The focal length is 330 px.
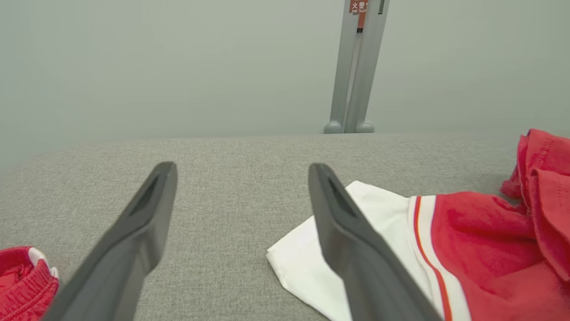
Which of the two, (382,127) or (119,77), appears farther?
(382,127)

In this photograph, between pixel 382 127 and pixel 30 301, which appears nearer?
pixel 30 301

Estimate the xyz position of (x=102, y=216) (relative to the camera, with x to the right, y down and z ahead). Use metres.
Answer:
(-0.165, 0.051, 0.276)

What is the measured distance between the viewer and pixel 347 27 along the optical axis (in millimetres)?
652

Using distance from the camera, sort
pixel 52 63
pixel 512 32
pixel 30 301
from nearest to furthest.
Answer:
pixel 30 301, pixel 52 63, pixel 512 32

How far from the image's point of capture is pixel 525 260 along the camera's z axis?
25.4 centimetres

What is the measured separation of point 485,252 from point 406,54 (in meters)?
0.52

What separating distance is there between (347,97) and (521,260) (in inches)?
20.51

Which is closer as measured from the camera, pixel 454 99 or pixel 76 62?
pixel 76 62

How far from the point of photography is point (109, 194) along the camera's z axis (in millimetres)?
303

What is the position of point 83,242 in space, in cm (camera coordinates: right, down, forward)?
(-16.6, 6.9, 25.0)

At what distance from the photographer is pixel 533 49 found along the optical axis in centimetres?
72.1

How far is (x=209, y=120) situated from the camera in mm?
709

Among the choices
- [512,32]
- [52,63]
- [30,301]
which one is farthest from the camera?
[512,32]

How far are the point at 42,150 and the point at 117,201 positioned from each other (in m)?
0.57

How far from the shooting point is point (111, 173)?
1.102 ft

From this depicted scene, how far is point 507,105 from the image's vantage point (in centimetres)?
78.4

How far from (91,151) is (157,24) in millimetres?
322

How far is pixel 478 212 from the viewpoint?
0.894 feet

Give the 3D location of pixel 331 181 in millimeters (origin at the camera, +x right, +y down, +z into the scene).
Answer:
(13, 6, 99)

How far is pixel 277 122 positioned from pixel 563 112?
0.64 meters

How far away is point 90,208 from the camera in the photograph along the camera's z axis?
285mm

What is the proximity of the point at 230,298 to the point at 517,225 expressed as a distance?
0.22 metres
